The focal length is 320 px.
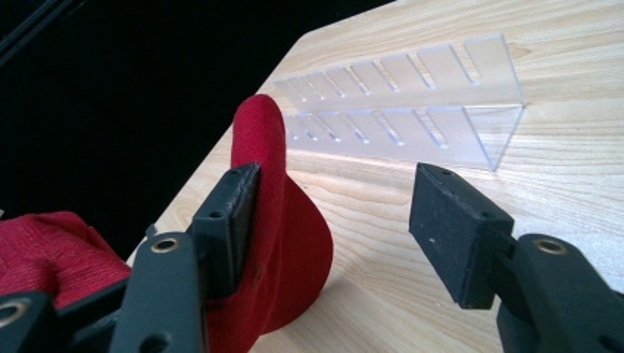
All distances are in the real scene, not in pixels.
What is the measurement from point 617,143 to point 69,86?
2.843 feet

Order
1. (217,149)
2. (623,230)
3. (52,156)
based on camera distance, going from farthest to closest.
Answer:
(52,156), (217,149), (623,230)

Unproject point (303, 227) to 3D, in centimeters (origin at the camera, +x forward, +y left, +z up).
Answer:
(19.5, 0.5, -3.1)

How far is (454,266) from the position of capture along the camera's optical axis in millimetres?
84

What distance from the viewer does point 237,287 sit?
0.270 ft

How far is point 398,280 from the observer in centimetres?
22.6

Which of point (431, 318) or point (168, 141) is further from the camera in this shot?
point (168, 141)

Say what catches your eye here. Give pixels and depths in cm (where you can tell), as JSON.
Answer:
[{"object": "cloth", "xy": [265, 214], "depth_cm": 9.7}, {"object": "clear plastic rack", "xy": [411, 103]}]

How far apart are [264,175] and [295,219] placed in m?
0.084

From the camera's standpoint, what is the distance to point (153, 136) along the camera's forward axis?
79.2cm

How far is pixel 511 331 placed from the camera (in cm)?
6.7

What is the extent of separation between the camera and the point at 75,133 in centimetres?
71.0

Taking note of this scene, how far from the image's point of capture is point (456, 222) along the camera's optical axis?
0.267ft

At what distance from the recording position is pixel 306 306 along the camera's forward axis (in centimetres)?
25.3

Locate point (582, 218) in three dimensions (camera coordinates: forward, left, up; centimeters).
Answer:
(17.8, -15.2, -2.4)

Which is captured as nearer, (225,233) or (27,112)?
(225,233)

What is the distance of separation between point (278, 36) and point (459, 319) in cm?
85.1

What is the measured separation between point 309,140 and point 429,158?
15.1 centimetres
